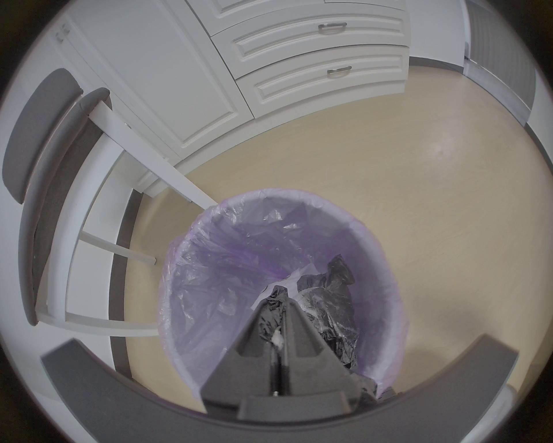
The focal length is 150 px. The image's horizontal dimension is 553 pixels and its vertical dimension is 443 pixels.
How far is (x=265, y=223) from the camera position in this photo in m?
0.167

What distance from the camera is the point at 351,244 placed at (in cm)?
11.4

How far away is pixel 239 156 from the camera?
61.7 centimetres

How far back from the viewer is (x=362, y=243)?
10.4 cm

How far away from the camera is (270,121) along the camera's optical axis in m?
0.597

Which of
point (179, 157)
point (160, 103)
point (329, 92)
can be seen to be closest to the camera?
point (160, 103)

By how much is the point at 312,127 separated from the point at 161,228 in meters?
0.823

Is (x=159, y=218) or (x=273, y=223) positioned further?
(x=159, y=218)

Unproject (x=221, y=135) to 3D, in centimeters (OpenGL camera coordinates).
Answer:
(-24.8, 38.6, -59.3)

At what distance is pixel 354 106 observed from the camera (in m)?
0.521

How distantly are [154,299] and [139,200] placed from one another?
2.627 ft

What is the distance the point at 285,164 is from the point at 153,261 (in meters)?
0.682

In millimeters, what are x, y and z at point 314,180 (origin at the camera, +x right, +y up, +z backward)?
(114, 121, -430)

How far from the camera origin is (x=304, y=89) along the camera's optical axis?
0.475m

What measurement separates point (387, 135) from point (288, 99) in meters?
0.405

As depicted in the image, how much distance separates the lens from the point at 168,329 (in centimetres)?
12.0

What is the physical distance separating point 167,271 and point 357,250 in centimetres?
20.0

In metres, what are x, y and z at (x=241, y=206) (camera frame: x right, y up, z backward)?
(-0.037, 0.016, -0.157)

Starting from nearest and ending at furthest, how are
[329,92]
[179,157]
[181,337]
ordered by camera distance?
[181,337], [329,92], [179,157]

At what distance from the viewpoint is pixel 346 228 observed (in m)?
0.114

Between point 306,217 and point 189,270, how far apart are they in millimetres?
148

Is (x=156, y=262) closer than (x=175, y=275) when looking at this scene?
No

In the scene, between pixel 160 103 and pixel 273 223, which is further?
pixel 160 103
